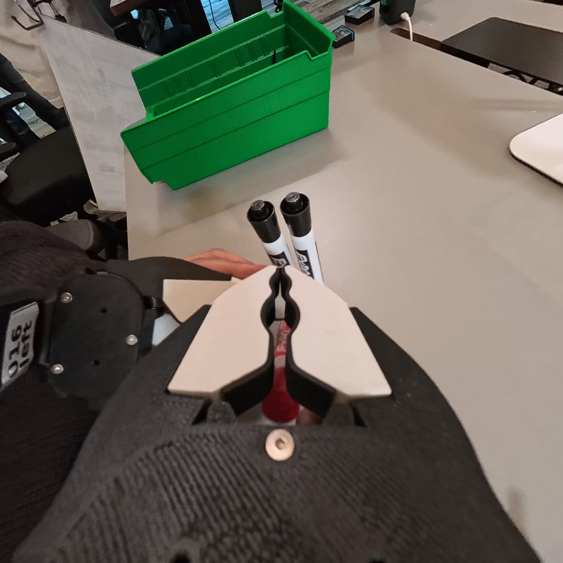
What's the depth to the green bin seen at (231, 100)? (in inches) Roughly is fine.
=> I'd say 12 in.
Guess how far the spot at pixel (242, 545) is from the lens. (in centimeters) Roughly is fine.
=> Around 4 cm.
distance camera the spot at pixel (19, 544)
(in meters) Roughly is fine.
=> That's 0.17 m.
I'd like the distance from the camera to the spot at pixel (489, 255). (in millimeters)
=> Roughly 216 mm.
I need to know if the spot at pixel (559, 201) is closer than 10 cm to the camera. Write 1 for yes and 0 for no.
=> 0
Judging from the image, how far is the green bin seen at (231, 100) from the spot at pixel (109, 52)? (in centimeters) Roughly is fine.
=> Approximately 42 cm.
